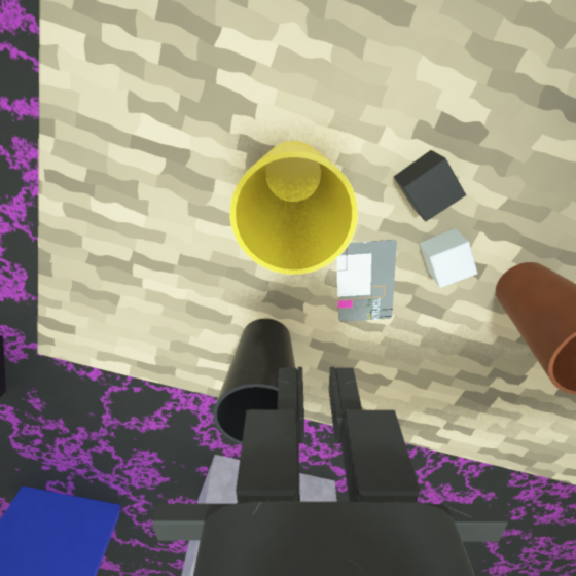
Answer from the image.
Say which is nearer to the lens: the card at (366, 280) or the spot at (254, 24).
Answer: The spot at (254, 24), it seems.
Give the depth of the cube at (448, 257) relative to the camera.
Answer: The depth is 311 mm.
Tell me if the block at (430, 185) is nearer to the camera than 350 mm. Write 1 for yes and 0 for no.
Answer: 1
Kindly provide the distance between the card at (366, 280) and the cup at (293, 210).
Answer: Roughly 105 mm in a straight line.
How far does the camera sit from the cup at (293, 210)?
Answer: The cup at (293, 210) sits about 304 mm away.
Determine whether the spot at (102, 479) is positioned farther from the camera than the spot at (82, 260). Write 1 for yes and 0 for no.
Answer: 1
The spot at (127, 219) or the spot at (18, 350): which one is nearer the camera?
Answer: Looks like the spot at (127, 219).
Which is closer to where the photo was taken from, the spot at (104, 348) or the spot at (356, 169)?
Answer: The spot at (356, 169).
